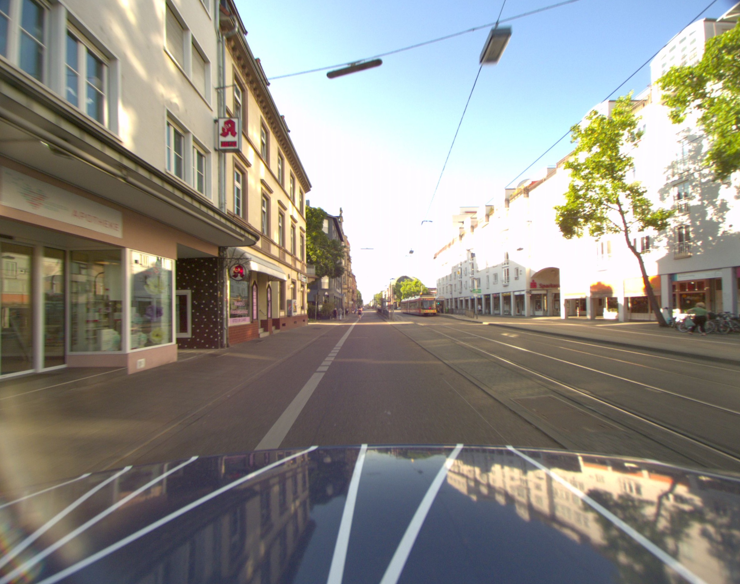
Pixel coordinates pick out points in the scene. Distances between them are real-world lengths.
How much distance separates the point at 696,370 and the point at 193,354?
1456 cm

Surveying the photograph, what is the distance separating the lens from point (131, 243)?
6.07 meters

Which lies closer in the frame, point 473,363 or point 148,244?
point 148,244

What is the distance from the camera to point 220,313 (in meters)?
9.65

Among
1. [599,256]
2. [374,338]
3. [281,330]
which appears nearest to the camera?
[374,338]

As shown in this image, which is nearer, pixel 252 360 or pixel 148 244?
pixel 148 244

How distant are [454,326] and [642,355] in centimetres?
1522

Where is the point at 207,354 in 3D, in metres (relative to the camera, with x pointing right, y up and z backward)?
(-5.45, -2.09, -9.22)

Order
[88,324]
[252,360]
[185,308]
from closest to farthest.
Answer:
[88,324] < [252,360] < [185,308]

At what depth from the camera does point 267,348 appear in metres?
10.9

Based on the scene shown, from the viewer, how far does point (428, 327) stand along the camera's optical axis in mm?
22945

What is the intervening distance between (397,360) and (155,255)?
709cm

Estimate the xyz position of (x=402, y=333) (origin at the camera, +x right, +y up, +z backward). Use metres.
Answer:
(1.94, -2.57, -17.17)

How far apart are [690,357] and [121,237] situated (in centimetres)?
1520

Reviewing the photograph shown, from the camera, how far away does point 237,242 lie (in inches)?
317

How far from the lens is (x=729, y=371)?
7150 millimetres

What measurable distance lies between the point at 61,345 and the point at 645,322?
3518cm

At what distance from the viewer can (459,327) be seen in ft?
73.8

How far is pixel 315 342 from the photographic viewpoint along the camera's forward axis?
1335 centimetres

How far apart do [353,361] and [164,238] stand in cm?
599

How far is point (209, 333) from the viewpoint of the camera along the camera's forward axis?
943cm

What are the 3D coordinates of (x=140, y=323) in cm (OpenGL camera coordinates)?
(-552, -77, -664)

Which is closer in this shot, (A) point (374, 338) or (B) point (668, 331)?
(A) point (374, 338)
